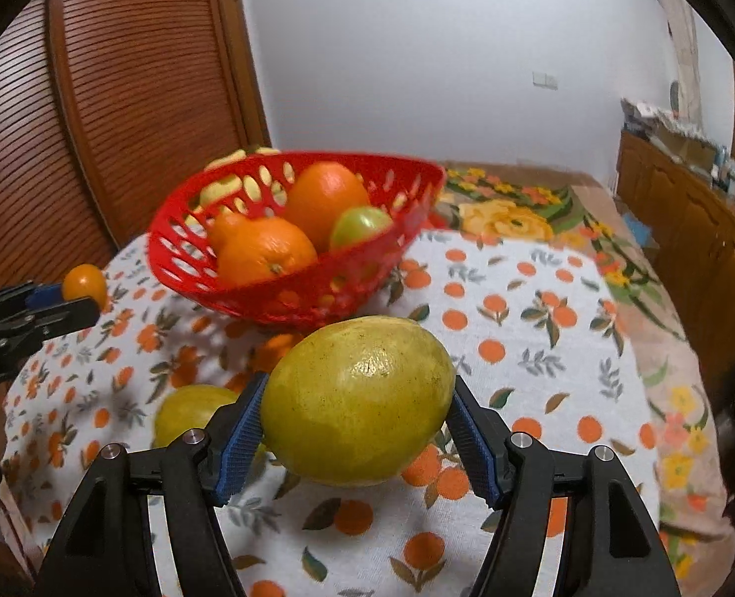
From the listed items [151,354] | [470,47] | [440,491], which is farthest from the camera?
[470,47]

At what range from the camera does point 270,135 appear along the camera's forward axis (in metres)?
2.066

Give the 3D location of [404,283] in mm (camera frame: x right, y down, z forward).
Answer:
(33, -13, 273)

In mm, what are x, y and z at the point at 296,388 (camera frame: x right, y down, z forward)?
(-21, 27, 88)

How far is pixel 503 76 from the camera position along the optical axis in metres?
1.384

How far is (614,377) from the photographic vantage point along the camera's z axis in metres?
0.173

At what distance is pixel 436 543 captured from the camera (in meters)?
0.121

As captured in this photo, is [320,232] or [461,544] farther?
[320,232]

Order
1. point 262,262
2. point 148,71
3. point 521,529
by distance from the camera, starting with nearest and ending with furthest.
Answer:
1. point 521,529
2. point 262,262
3. point 148,71

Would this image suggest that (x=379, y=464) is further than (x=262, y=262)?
No

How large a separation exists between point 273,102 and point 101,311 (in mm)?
2327

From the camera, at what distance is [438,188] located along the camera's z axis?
0.547 feet

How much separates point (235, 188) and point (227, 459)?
12.15 inches

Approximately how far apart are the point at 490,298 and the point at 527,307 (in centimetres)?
3.4

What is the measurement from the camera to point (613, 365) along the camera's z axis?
0.592 feet

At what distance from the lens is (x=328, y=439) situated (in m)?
0.079

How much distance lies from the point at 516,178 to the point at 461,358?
46.46 inches

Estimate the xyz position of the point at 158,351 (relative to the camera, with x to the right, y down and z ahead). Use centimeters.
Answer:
(-19.5, 5.0, 23.5)

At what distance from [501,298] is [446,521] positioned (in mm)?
185

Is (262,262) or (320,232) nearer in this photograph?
(262,262)

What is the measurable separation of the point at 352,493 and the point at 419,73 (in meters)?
2.080

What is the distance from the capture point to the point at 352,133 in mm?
1940

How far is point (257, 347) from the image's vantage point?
0.234m
